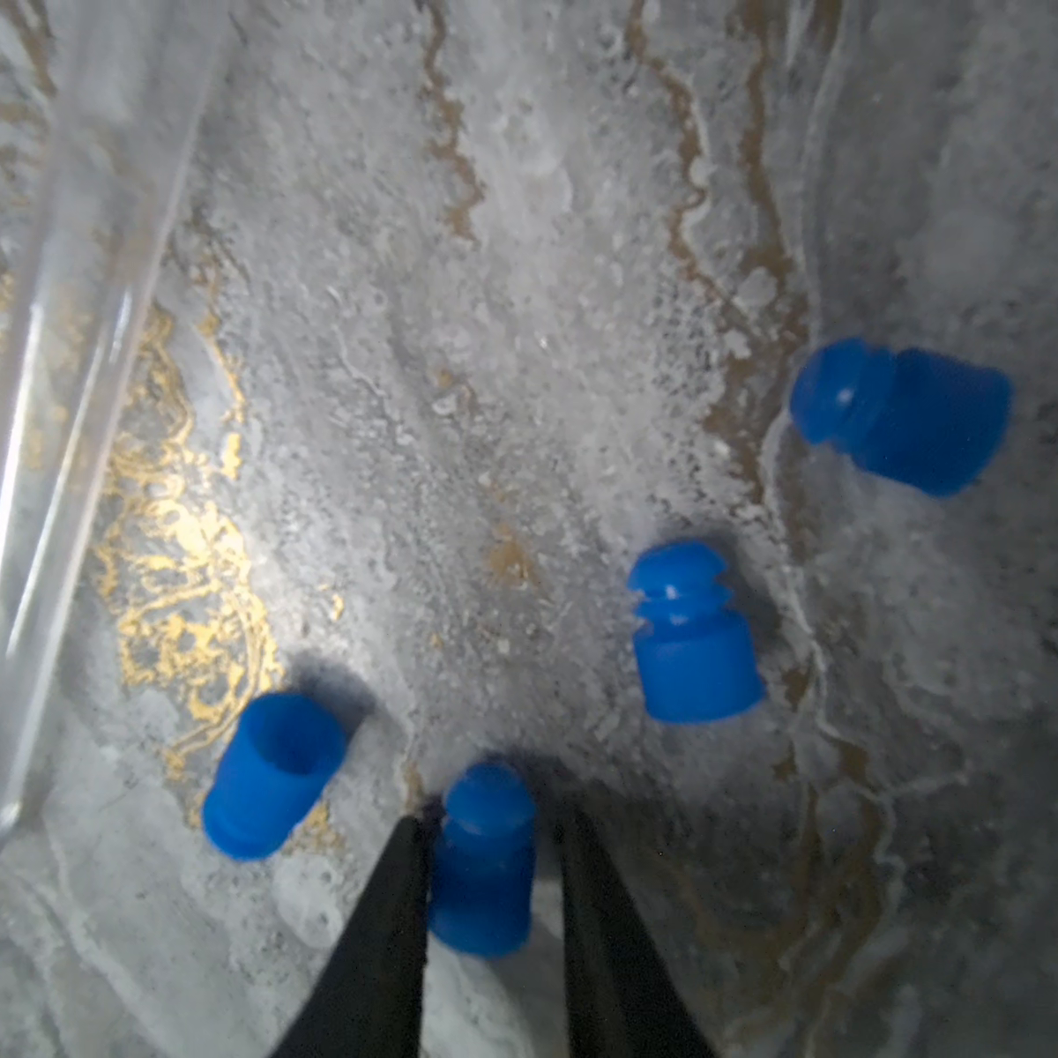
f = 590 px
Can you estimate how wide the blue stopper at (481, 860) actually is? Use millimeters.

Approximately 15 mm.

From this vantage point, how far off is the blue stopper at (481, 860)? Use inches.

It's roughly 3.3 in from the lens.

